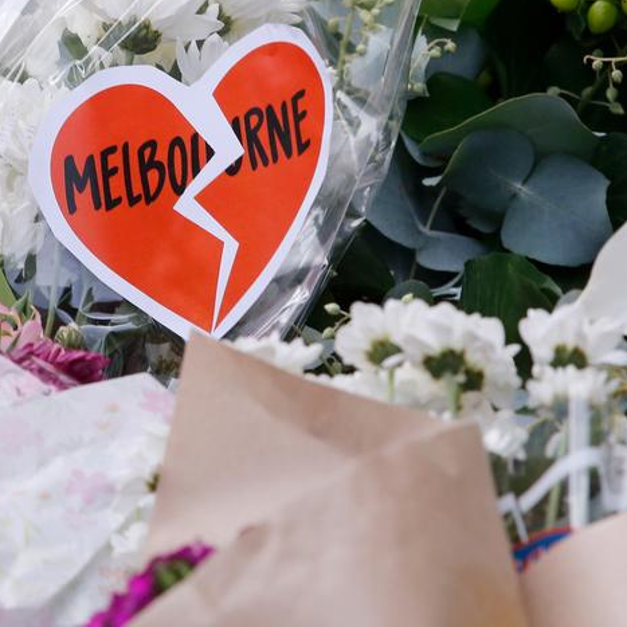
Say the depth of the red broken heart sign at x=188, y=175. I need it in cm.
98.1 centimetres, roughly.

Determine the distance from the pink floral wrapping paper at x=3, y=514 to the bouquet wrapped in plastic at x=157, y=133. I need it in cm.
Around 20.2 centimetres, point to point.

Tell me how far into the scene the white floral bunch at x=74, y=46 sits, measured from the camera. I need it in cm.
About 99.5 centimetres.

What's the z-distance of the pink floral wrapping paper at x=3, y=514 from the camera, in cm?
Roughly 84.6 centimetres from the viewpoint.

Let me know whether the bouquet wrapped in plastic at x=157, y=133 is farther from the camera than 190 centimetres. (Y/N)
N

Checking: how far is pixel x=261, y=392 from my camera right now, in cm?
I'd say 81.3 centimetres.

